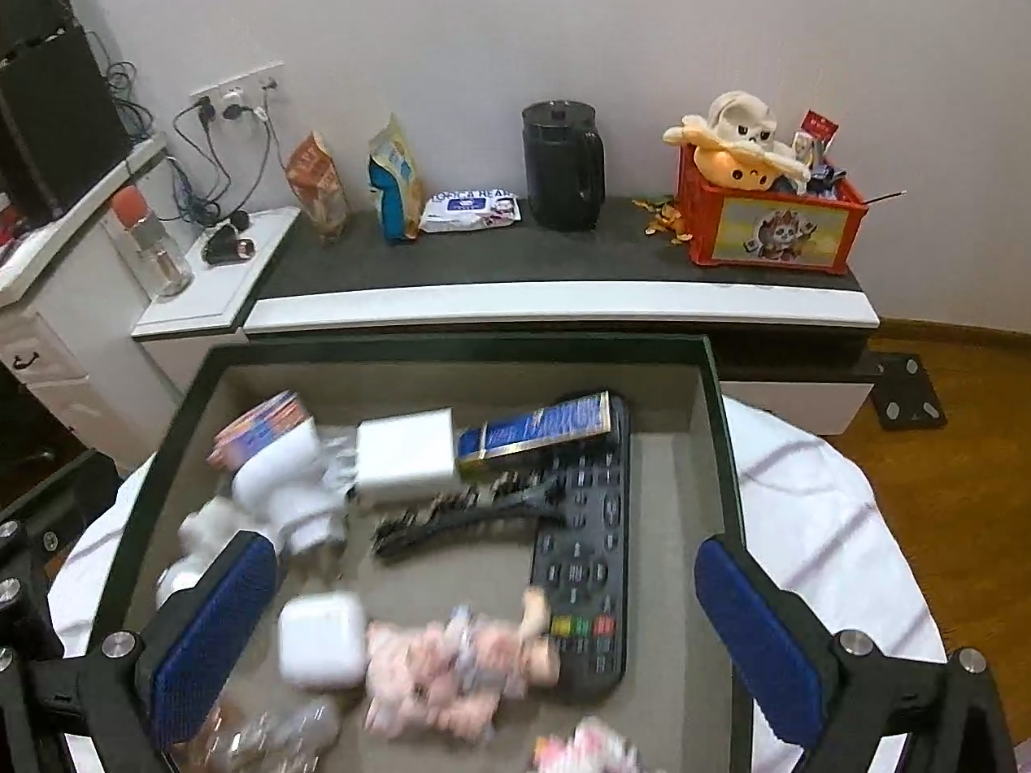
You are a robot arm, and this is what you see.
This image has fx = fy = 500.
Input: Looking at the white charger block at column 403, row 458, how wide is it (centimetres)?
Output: about 5.1 cm
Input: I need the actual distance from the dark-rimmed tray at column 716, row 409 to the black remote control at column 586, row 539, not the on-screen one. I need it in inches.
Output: about 3.2 in
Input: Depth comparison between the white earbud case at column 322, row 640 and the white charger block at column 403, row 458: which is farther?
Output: the white charger block
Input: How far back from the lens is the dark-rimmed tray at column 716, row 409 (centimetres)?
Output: about 20.5 cm
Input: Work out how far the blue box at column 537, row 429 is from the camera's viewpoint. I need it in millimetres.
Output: about 239 mm
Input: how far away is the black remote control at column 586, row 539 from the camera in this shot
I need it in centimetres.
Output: about 21.4 cm
